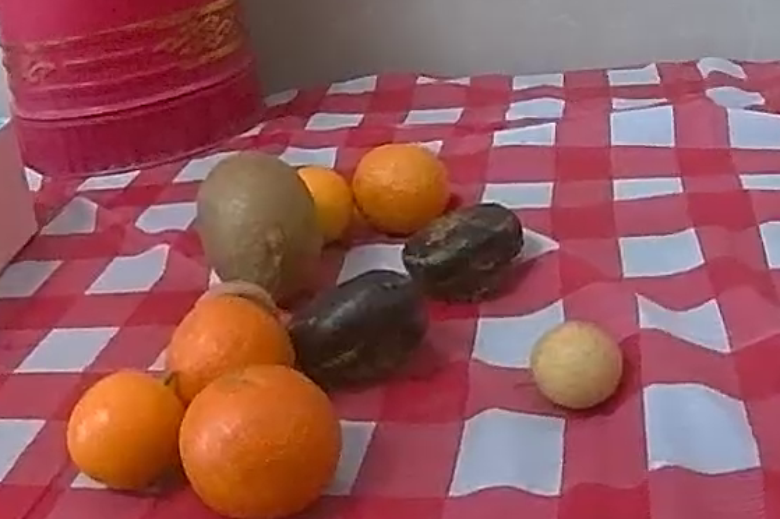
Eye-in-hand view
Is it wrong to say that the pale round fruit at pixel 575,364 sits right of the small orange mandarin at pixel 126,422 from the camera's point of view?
No
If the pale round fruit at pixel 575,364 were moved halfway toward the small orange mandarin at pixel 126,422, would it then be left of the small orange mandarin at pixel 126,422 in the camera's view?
No
